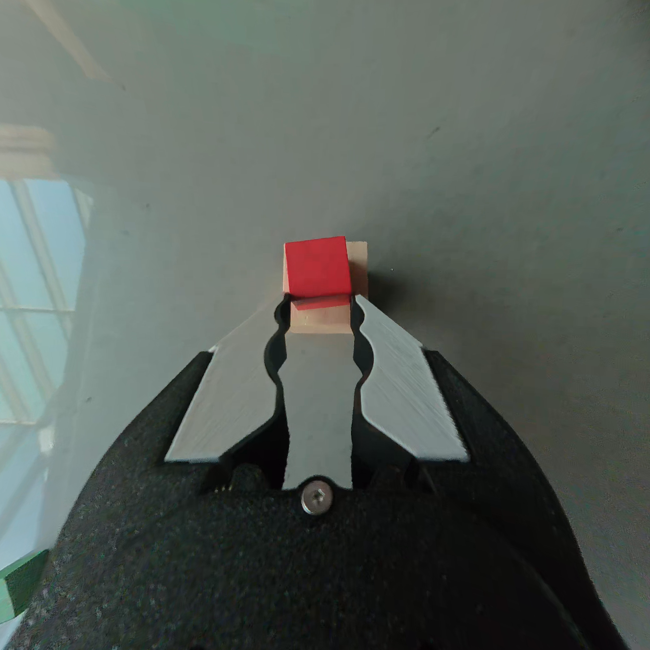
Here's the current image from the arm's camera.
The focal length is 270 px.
In this image, which is closer: point (355, 367) or point (251, 507)? Point (251, 507)
What's the distance to point (9, 27) from the camera position? 250 mm
How much distance separates the camera from point (204, 442)? 66 mm
What's the distance to point (358, 185) from the camera position? 222 mm
